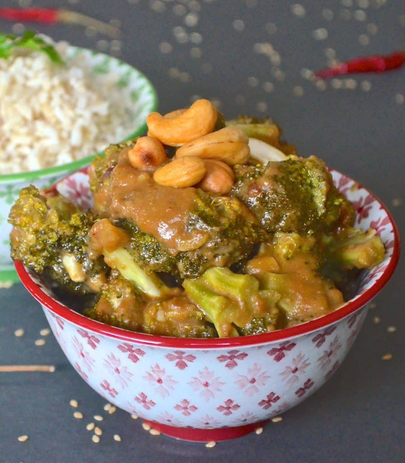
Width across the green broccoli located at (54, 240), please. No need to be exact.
About 0.03 m.

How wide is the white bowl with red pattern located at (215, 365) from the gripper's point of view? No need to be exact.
About 0.10 m.

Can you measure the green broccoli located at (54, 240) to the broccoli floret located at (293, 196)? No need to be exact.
About 0.08 m.

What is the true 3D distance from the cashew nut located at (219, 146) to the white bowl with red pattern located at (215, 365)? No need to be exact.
About 0.07 m.

